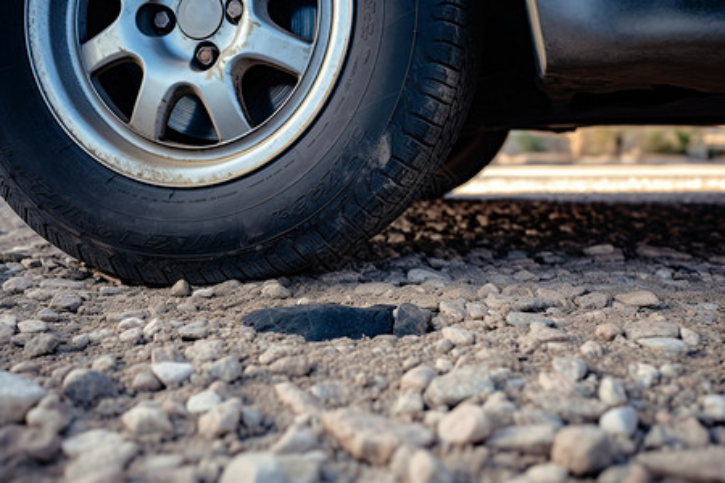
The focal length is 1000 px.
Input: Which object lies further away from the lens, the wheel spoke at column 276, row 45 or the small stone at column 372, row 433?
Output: the wheel spoke
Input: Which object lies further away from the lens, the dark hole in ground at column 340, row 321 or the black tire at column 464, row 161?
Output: the black tire
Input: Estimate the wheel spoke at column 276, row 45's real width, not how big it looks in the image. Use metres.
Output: roughly 0.043 metres
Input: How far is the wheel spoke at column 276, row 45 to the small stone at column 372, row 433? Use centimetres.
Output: roughly 53.0 centimetres
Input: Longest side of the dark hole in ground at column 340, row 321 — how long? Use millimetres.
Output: roughly 190 millimetres
